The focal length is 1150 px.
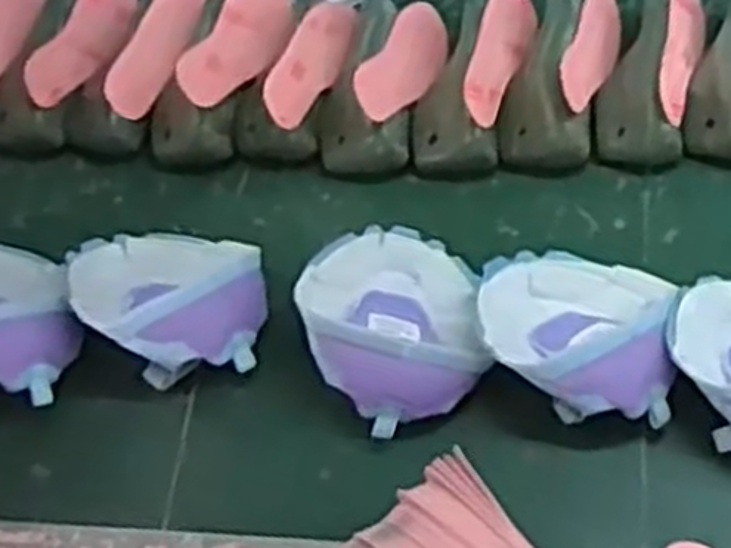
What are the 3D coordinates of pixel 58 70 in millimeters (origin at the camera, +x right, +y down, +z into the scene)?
(-232, -154, 919)

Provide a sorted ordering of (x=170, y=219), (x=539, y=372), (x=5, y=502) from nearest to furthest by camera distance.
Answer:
(x=539, y=372)
(x=5, y=502)
(x=170, y=219)

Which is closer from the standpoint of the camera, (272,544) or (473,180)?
(272,544)

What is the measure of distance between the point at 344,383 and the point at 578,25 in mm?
327

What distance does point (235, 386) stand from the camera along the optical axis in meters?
0.795

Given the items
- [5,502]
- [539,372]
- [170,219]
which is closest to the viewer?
[539,372]

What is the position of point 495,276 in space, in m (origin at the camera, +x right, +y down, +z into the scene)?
(0.090, 0.002, 0.790)

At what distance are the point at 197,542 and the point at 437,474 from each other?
6.56 inches

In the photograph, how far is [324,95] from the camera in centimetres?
89.5

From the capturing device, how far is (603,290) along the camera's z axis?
2.552 ft

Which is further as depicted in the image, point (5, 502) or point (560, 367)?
point (5, 502)

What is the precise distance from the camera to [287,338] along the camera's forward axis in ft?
2.618

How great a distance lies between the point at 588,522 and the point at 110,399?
0.337 metres

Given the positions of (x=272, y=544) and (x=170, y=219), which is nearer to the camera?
(x=272, y=544)

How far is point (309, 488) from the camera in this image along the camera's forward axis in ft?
2.473

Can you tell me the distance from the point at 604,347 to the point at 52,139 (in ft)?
1.545

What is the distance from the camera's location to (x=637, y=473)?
0.711 metres

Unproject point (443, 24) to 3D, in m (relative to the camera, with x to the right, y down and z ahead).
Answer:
(0.064, -0.200, 0.940)

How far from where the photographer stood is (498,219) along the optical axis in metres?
0.840

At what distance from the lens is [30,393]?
0.786 meters

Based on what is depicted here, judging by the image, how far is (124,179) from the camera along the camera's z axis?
92.4 centimetres

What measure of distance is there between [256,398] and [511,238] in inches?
8.39

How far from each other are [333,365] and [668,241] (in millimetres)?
257
